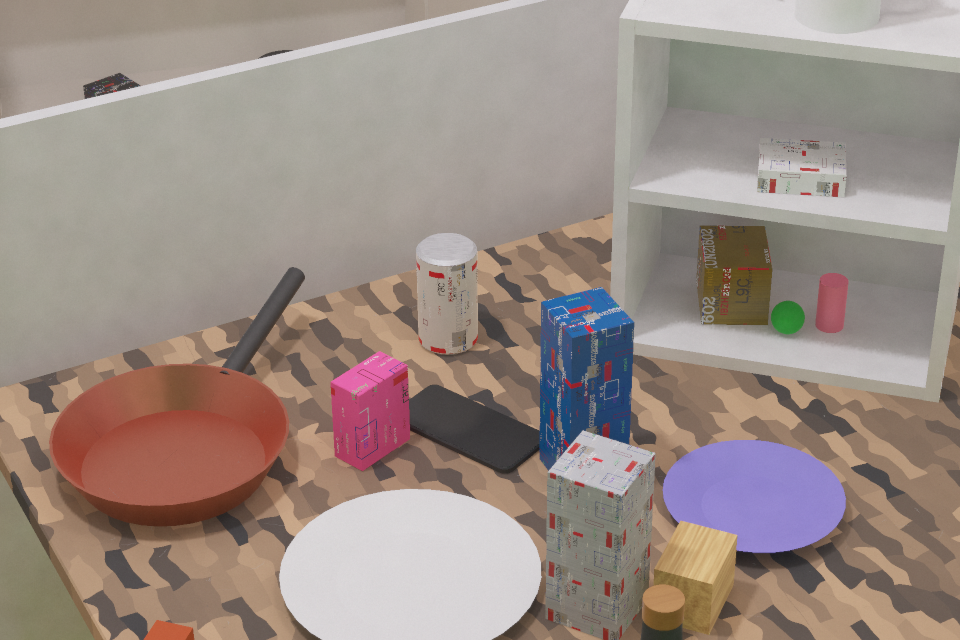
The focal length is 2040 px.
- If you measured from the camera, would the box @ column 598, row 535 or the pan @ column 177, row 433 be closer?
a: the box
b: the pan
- a: the box
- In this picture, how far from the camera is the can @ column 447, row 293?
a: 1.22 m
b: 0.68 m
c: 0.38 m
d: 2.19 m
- d: 2.19 m
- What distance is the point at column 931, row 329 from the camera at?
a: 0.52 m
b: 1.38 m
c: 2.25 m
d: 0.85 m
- c: 2.25 m
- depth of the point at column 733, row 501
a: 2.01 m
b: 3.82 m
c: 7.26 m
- a: 2.01 m
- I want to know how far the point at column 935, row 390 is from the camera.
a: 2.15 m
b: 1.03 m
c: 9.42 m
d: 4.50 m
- a: 2.15 m
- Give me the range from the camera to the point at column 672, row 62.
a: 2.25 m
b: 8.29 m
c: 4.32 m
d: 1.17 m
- a: 2.25 m
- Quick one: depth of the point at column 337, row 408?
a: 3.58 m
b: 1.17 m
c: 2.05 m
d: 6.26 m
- c: 2.05 m
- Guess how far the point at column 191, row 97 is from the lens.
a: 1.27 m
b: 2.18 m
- b: 2.18 m
